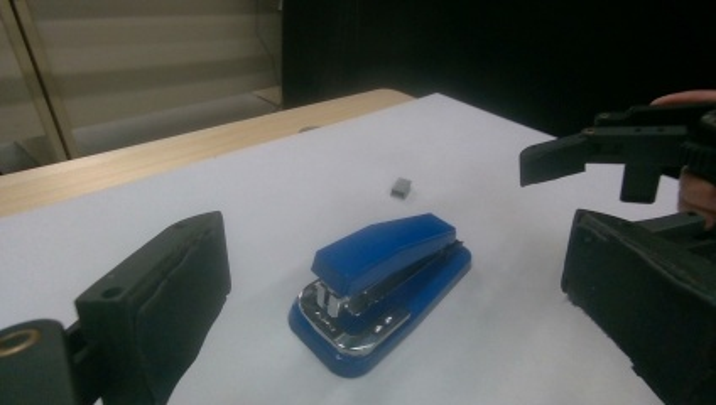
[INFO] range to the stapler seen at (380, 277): 19cm
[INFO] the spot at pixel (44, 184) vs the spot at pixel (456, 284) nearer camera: the spot at pixel (456, 284)
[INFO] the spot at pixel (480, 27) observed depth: 72cm
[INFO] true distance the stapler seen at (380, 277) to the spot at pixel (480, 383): 8cm
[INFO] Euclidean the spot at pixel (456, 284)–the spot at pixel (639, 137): 14cm
